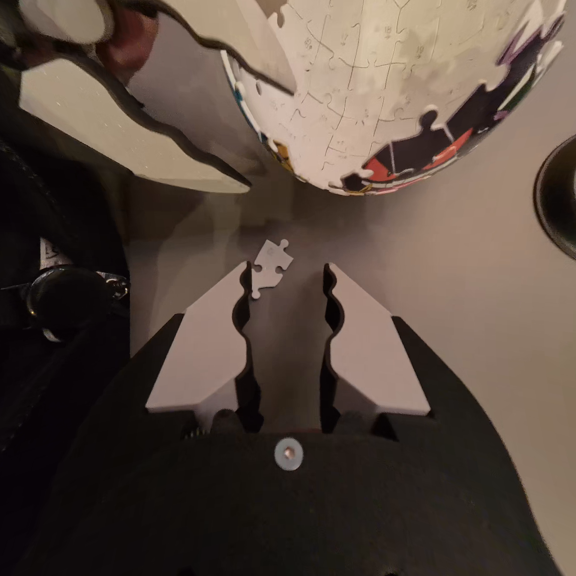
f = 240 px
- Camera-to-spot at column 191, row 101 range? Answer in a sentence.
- The photo places the spot at column 191, row 101 at a depth of 7.7 inches.
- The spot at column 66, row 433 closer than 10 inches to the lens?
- yes
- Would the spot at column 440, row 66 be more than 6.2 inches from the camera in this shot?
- no
